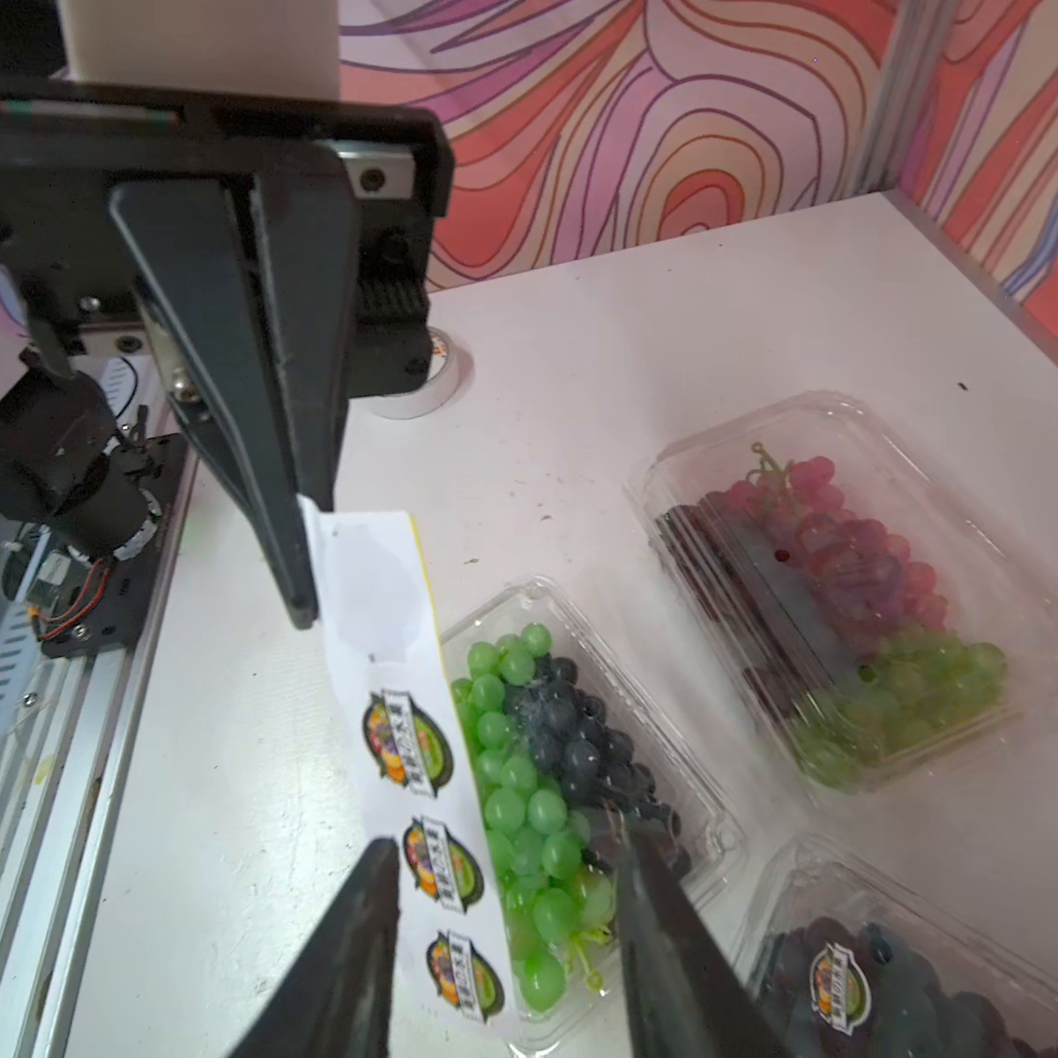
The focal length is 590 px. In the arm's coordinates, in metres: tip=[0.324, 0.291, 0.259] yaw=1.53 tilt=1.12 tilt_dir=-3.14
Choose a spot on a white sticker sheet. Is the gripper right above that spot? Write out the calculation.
White sticker sheet: at (401, 716)
Spot straight below the gripper: (550, 959)
Offset right in the image ≈ -0.020 m
Offset up in the image ≈ 0.021 m
Image right, in the arm's axes = (cos(yaw), sin(yaw)) = (cos(1.53), sin(1.53)) = (0.041, 0.999)
Image up, in the arm's axes = (-sin(yaw), cos(yaw)) = (-0.999, 0.041)
Move = offset right × image right + offset up × image up = -0.020 × (0.041, 0.999) + 0.021 × (-0.999, 0.041) = (-0.022, -0.019) m
Goal = tip + move = (0.324, 0.291) + (-0.022, -0.019) = (0.302, 0.272) m
Distance to move = √((-0.022)² + (-0.019)²) = 0.029 m
Lined up (within 0.02 m)? 0.029 ≥ 0.02, so no
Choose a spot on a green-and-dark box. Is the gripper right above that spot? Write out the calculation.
Green-and-dark box: at (564, 778)
Spot straight below the gripper: (550, 959)
Offset right in the image ≈ 0.008 m
Offset up in the image ≈ 0.071 m
Image right, in the arm's axes = (cos(yaw), sin(yaw)) = (cos(1.53), sin(1.53)) = (0.041, 0.999)
Image up, in the arm's axes = (-sin(yaw), cos(yaw)) = (-0.999, 0.041)
Move = offset right × image right + offset up × image up = 0.008 × (0.041, 0.999) + 0.071 × (-0.999, 0.041) = (-0.071, 0.011) m
Goal = tip + move = (0.324, 0.291) + (-0.071, 0.011) = (0.253, 0.302) m
Distance to move = √((-0.071)² + 0.011²) = 0.072 m
Lined up (within 0.02 m)? 0.072 ≥ 0.02, so no
